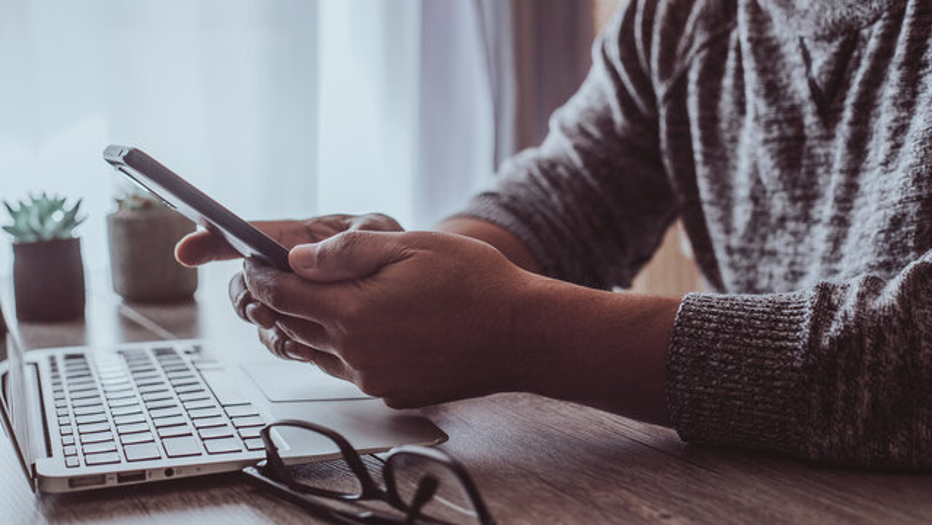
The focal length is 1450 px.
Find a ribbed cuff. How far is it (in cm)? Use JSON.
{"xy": [740, 369], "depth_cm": 82.9}
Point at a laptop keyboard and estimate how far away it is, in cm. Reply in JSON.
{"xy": [146, 409], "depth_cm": 89.8}
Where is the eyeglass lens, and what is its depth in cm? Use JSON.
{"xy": [315, 468], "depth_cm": 80.9}
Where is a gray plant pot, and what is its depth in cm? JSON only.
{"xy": [149, 255], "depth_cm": 137.9}
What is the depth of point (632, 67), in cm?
128.9
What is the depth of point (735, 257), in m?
1.222
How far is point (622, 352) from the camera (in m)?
0.852
